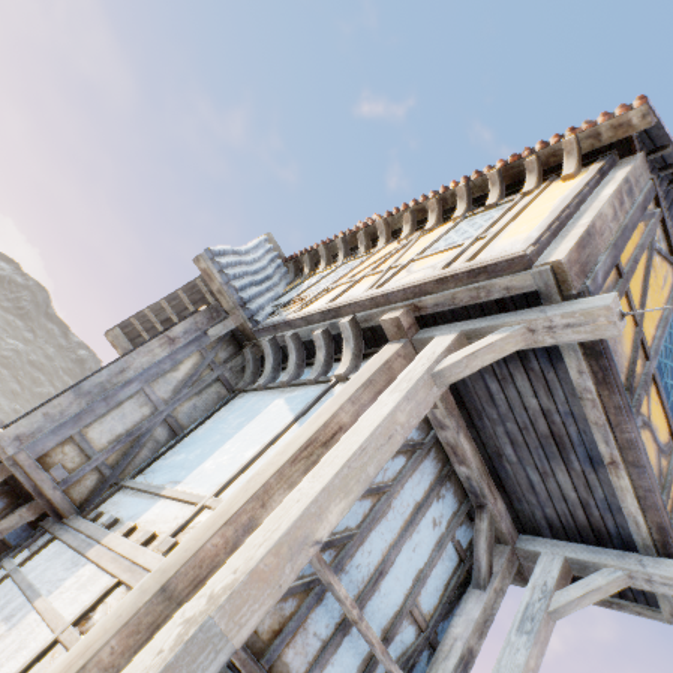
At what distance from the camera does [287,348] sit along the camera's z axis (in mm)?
6303

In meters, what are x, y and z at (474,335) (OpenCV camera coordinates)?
(1.18, -0.01, 4.04)

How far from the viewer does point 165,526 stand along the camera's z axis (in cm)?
395

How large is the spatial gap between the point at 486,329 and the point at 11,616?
4455mm

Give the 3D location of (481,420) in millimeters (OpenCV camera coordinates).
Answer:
(1496, 861, 4811)

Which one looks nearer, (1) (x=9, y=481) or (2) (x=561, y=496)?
(2) (x=561, y=496)

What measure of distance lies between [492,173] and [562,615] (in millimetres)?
5193

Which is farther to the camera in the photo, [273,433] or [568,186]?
[568,186]

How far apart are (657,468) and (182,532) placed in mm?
4229

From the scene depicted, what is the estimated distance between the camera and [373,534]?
4.41 meters

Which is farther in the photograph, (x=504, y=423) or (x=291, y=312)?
(x=291, y=312)

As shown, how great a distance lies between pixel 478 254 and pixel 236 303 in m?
3.49

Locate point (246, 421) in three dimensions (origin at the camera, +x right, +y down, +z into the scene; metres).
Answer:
(-0.98, 0.94, 5.30)

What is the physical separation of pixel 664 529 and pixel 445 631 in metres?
2.30

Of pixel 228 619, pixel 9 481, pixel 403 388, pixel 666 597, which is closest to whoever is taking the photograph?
pixel 228 619

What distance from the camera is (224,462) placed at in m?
4.57

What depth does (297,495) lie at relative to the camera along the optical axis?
2968mm

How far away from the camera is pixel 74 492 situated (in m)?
5.30

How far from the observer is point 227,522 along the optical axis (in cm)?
311

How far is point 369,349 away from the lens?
5278mm

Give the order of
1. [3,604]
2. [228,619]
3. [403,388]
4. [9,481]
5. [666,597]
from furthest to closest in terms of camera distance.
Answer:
[9,481] > [666,597] > [3,604] > [403,388] > [228,619]

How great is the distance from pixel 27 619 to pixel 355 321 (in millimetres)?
3713

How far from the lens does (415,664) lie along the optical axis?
14.7ft
